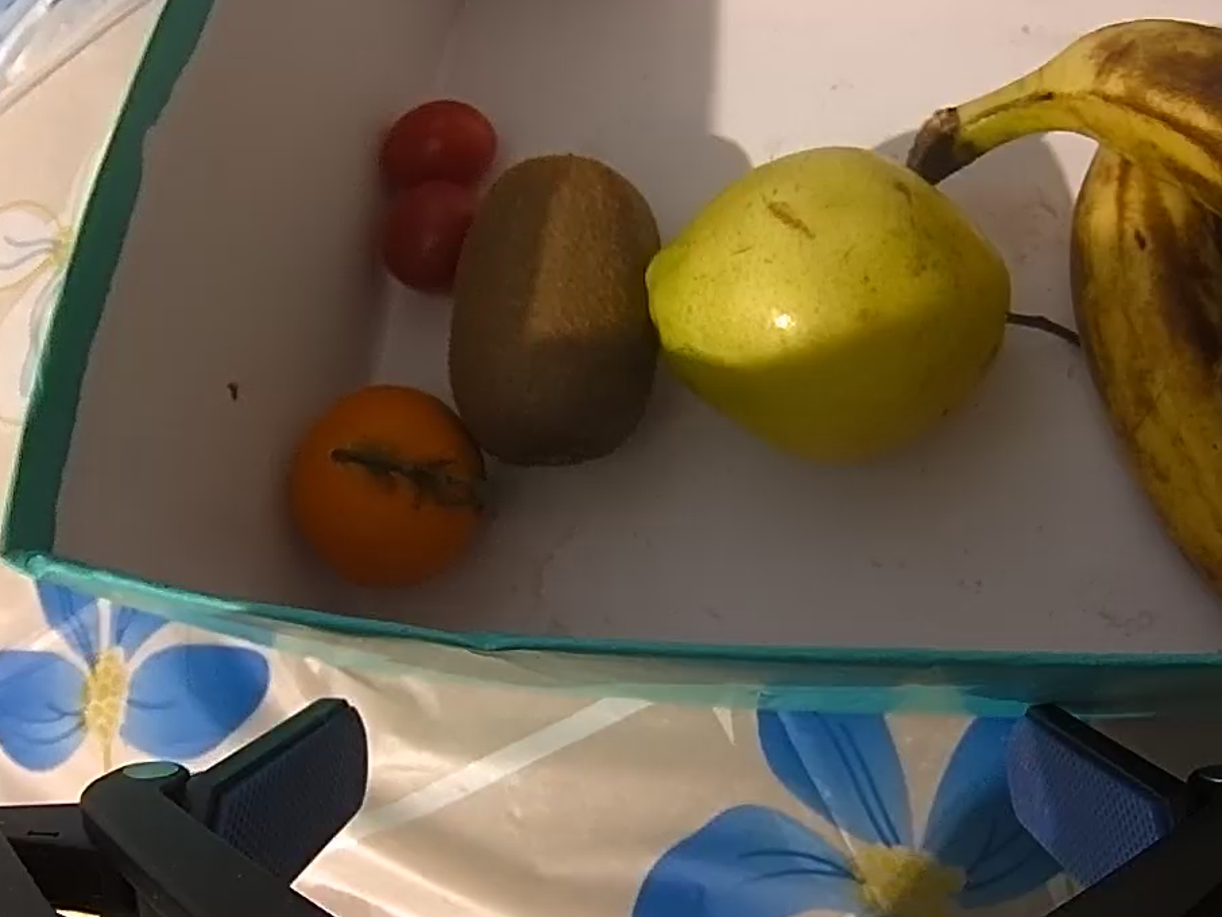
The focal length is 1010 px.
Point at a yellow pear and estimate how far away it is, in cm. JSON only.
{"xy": [828, 304], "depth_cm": 17.1}
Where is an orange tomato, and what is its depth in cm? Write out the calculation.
Position in the image: (386, 486)
Edges: (321, 413), (455, 564)
Apparent size = sqrt((455 - 321)**2 + (564 - 413)**2) = 202 px
Real size ~ 4.2 cm
Depth = focal length * real size / apparent size = 1010 * 4.2 / 202 = 21.0 cm
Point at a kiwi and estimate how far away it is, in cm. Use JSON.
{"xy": [556, 309], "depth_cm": 19.7}
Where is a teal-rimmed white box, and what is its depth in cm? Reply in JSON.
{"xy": [184, 599], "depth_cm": 12.0}
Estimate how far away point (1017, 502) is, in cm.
20.9
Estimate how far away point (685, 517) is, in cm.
21.9
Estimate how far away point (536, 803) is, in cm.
20.8
